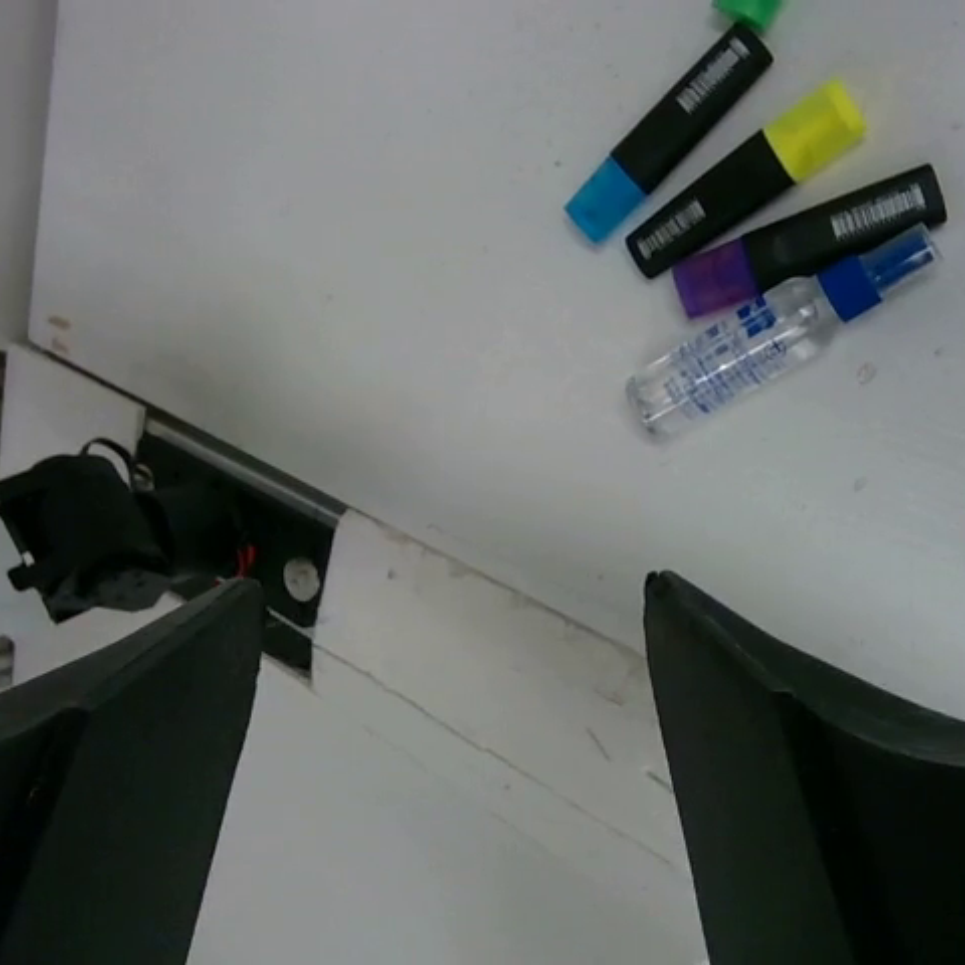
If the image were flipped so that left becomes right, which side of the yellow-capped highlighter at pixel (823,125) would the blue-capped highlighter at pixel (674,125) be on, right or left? right
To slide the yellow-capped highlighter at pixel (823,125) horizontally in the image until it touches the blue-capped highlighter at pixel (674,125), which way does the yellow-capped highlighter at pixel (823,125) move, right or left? left
